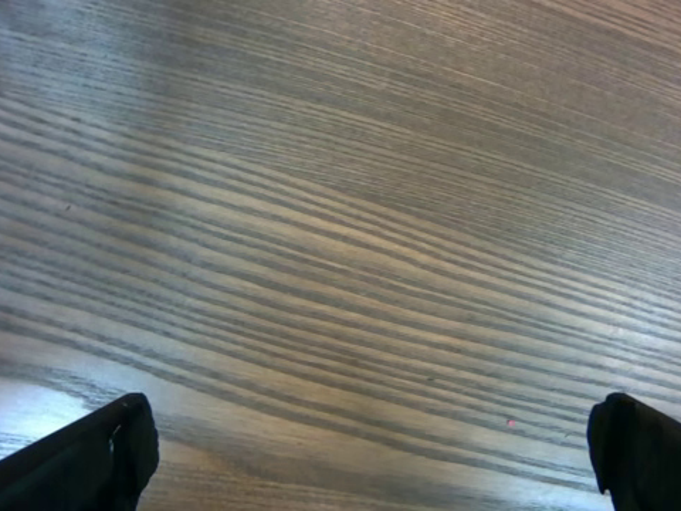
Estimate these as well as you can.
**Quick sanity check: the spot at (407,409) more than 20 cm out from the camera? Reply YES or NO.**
YES

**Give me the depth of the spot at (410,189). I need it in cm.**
22.7

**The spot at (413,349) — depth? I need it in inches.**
9.2

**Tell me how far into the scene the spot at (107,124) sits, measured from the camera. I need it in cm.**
21.8

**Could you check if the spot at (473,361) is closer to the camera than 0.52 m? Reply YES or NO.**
YES

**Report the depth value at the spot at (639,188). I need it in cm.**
23.3

